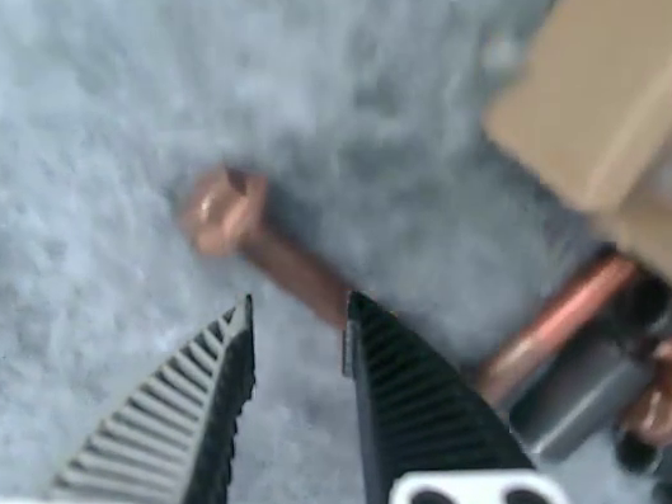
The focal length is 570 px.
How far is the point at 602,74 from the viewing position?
0.280ft

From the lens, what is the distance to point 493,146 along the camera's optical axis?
113 mm

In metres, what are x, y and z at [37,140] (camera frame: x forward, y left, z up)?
(0.114, 0.060, 0.022)

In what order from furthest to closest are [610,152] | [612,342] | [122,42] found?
1. [612,342]
2. [122,42]
3. [610,152]

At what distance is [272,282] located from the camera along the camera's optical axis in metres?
0.128

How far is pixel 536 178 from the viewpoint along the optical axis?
0.115 m

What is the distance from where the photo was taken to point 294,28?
0.338 ft

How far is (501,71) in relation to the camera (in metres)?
0.106

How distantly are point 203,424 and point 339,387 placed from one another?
5.6cm

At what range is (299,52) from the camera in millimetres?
105

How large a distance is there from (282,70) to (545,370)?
94 mm

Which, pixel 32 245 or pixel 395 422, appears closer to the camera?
pixel 395 422

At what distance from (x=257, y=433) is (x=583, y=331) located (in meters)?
0.084

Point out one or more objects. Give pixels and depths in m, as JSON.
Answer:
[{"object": "copper bolt", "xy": [254, 241], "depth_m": 0.117}, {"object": "cardboard box wall", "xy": [634, 98], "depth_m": 0.078}]

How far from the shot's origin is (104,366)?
0.457ft

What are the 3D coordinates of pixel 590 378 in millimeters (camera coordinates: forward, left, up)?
(136, -59, -30)

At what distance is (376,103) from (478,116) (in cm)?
1.9

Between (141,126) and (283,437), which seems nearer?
(141,126)
